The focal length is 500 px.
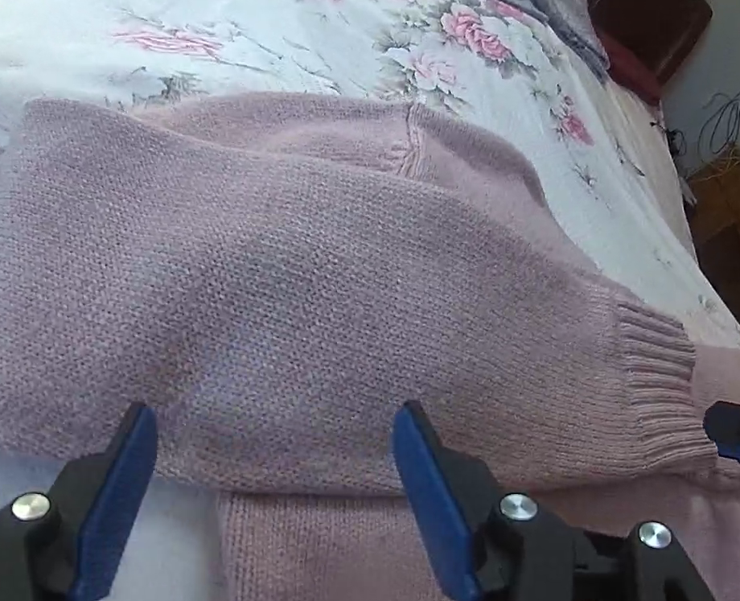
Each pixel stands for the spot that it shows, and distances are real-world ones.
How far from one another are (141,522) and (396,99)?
1.887 feet

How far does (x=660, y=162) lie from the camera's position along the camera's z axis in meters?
1.200

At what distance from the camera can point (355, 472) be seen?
13.9cm

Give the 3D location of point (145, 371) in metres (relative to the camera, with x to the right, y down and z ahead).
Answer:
(-0.061, 0.020, 0.126)

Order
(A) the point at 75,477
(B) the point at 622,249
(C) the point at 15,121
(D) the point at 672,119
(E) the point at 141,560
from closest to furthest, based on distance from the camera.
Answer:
(A) the point at 75,477 < (E) the point at 141,560 < (C) the point at 15,121 < (B) the point at 622,249 < (D) the point at 672,119

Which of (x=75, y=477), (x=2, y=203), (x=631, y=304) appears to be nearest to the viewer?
(x=75, y=477)

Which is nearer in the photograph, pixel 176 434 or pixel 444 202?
pixel 176 434

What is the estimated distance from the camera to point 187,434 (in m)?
0.126

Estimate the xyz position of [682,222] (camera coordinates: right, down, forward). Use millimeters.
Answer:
(857, -199, 1132)

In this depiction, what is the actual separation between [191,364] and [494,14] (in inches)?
38.88

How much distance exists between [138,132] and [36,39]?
0.680ft

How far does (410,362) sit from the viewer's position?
0.525 ft

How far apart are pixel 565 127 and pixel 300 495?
844mm

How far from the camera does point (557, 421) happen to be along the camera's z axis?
18.1cm

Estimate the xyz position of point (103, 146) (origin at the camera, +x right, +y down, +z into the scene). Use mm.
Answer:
(-97, -58, 157)

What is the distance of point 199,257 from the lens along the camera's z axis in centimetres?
14.5

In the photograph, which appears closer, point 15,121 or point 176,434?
point 176,434

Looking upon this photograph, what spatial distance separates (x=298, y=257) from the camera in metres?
0.158

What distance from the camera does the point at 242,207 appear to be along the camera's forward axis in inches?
6.31

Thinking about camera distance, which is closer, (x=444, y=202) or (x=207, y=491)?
(x=207, y=491)

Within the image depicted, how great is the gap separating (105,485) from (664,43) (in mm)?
2080

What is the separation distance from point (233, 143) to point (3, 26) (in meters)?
0.247

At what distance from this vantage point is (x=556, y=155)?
0.715 m
